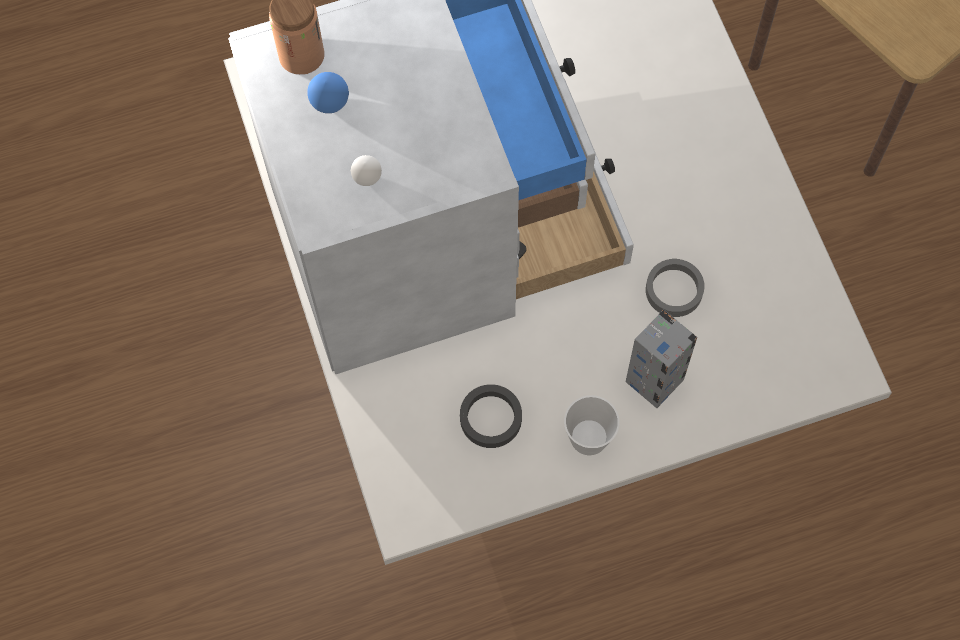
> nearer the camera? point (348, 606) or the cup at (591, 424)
cup at (591, 424)
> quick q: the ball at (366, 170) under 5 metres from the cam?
yes
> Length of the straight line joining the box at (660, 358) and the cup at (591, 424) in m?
0.22
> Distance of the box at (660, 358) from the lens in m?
2.48
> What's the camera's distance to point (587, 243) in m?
2.75
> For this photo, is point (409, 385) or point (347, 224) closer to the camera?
point (347, 224)
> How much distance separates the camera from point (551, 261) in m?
2.74
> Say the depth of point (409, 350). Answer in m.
2.70
